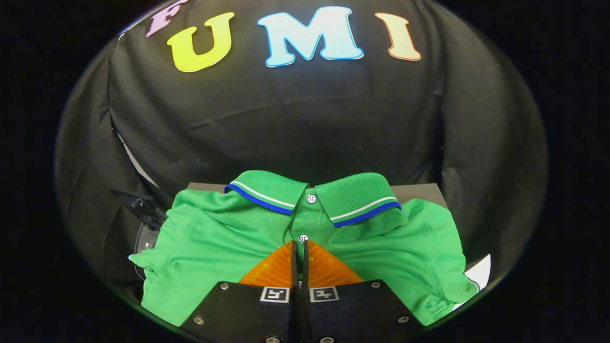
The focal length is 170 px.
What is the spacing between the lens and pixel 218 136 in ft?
2.202

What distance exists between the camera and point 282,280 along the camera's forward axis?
3.24 inches

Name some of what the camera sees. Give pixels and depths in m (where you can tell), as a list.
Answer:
- dark board (419,190)
- collar (313,193): 0.175 m
- green polo shirt (211,238): 0.162 m

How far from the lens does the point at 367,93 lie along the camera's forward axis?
1.784 feet

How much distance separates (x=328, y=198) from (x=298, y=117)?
55.4 cm

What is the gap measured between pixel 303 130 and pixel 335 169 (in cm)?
27.5

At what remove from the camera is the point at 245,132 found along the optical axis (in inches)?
26.65

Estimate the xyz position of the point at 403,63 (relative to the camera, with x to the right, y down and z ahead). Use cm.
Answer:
(37.1, -46.4, 42.3)

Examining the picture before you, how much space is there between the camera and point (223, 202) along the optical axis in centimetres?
17.7

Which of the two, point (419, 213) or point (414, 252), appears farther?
point (419, 213)

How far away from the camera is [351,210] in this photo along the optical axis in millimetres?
152

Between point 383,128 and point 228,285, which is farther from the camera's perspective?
point 383,128

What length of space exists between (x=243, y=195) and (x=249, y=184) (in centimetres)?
1.6

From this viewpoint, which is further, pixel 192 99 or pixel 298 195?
pixel 192 99

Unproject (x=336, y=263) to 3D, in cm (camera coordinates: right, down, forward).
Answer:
(2.2, 7.4, 10.2)

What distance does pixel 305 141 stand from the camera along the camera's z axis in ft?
2.363

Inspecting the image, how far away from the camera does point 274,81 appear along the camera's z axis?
1.786ft

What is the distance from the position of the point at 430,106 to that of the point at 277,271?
80.6cm
